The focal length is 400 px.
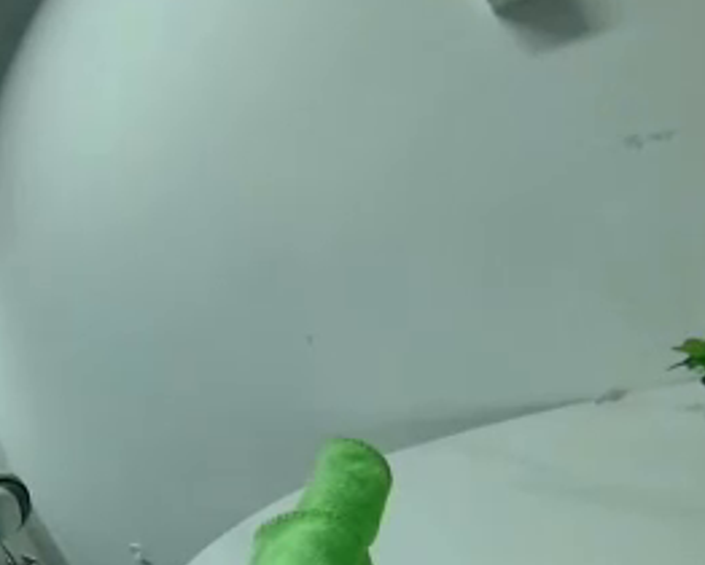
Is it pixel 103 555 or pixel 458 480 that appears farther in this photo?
pixel 103 555

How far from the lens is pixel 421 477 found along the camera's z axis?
0.511 metres

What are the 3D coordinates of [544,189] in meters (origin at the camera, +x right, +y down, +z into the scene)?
(0.261, -0.137, 0.567)

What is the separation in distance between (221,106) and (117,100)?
34.5 cm

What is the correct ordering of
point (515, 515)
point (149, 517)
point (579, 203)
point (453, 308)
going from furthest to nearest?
point (149, 517) → point (453, 308) → point (579, 203) → point (515, 515)

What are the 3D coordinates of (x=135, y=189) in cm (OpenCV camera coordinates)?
(-49.4, -24.4, 91.1)

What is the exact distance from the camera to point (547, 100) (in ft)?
1.812

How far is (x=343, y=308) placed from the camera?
2.364ft

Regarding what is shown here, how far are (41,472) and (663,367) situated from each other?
254.3 cm

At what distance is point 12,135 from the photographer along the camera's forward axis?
1.161 m

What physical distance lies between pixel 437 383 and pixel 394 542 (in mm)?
315

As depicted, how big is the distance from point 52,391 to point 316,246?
135.4 cm

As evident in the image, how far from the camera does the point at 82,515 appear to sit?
1467 millimetres

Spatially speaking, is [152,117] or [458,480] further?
[152,117]

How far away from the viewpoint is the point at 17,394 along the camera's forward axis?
153.8 cm

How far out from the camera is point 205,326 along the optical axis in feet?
2.861

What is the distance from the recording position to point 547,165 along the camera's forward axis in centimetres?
56.2

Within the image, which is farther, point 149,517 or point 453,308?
point 149,517

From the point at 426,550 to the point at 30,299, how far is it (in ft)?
5.234

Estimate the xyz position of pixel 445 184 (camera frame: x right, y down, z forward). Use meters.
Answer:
(0.136, -0.147, 0.627)

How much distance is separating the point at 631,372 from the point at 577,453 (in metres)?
0.180

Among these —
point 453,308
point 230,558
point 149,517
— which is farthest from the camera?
point 149,517

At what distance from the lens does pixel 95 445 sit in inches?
48.56
